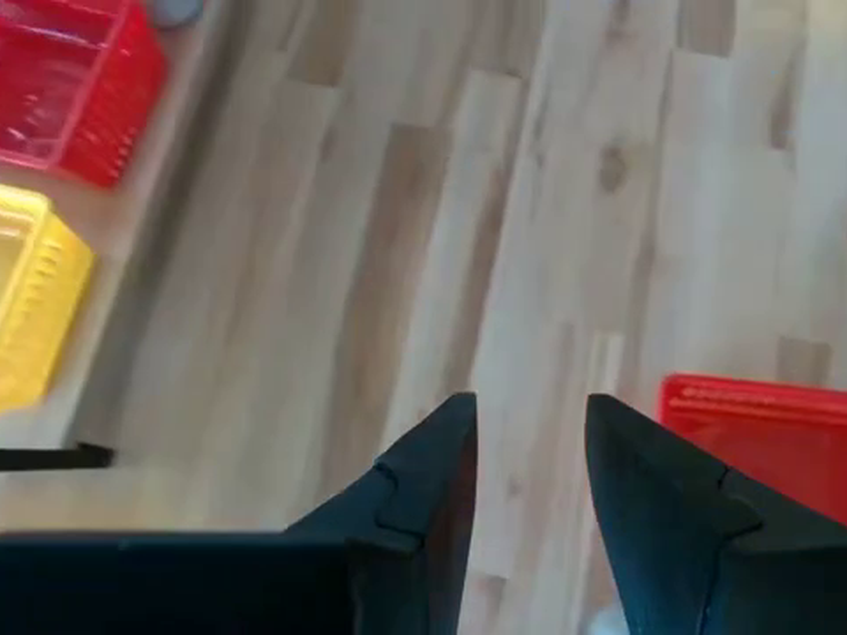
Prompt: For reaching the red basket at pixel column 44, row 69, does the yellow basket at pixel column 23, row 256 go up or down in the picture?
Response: up

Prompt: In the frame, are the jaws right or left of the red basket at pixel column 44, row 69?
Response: right

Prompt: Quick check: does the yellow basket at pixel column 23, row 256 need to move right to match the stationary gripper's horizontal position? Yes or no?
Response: yes

